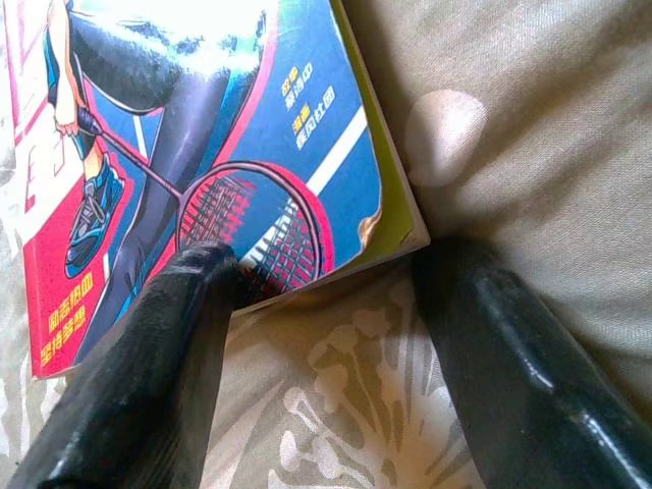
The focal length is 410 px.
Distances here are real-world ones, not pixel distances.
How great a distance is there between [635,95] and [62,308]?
168 mm

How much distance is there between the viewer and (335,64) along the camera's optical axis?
81 mm

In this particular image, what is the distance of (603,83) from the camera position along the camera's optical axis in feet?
0.216

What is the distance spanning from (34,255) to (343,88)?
13.8cm

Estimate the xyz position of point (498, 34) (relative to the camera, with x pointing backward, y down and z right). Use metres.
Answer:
(-0.070, -0.037, 0.031)

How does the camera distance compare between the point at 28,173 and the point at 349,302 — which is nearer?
the point at 349,302

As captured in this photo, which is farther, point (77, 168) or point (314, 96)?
point (77, 168)

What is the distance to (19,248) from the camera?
0.504 feet

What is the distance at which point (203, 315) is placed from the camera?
6.8cm

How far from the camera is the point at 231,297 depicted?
0.095 m

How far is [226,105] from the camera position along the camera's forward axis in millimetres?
98

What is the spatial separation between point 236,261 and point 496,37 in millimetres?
72

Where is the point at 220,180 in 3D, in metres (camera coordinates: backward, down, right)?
(-0.103, -0.016, -0.026)

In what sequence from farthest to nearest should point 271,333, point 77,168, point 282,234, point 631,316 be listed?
point 77,168 > point 271,333 > point 282,234 > point 631,316

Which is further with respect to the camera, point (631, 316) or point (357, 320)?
point (357, 320)

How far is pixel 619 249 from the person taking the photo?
0.071 m

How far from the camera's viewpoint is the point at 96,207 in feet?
0.436

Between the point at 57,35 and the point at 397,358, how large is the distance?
16.2 centimetres

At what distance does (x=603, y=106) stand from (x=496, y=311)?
0.129 feet

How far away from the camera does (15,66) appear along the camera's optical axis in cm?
16.3

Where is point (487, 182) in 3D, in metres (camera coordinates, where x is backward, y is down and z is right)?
(-0.079, -0.012, 0.032)

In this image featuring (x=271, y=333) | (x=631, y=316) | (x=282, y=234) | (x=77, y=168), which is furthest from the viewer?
(x=77, y=168)
